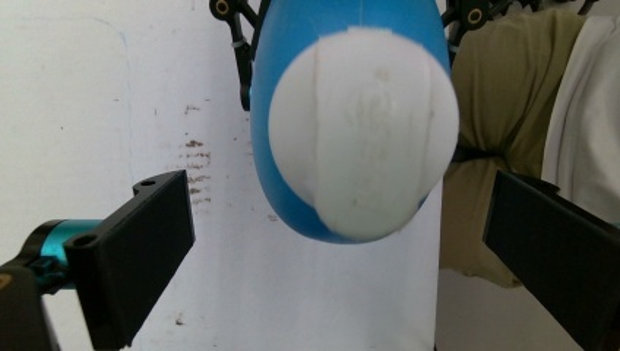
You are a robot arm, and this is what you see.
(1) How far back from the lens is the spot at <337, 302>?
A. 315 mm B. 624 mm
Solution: A
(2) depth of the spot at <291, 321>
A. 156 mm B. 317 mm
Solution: B
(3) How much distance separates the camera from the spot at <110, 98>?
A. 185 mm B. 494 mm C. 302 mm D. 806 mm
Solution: C
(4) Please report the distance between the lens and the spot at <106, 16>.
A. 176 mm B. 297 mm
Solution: B
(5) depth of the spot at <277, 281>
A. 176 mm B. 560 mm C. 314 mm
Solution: C
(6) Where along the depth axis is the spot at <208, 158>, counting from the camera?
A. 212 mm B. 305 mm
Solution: B
